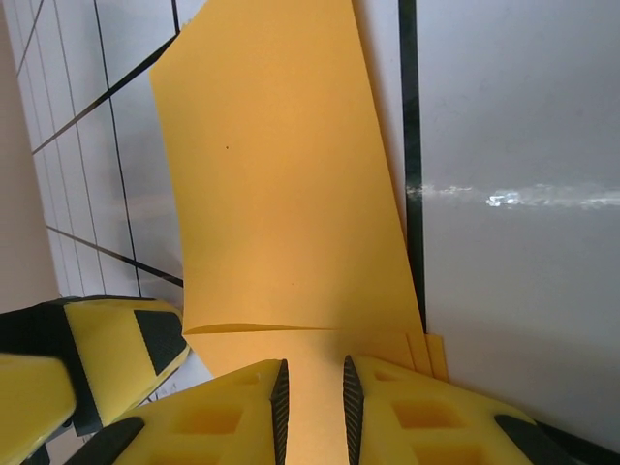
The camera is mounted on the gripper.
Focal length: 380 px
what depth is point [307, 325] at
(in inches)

4.1 inches

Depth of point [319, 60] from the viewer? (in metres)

0.087 metres

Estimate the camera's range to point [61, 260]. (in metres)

0.480 metres

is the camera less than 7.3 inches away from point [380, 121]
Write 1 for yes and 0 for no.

1

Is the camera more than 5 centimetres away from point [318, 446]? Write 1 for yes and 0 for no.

1

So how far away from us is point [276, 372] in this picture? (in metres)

0.082 metres

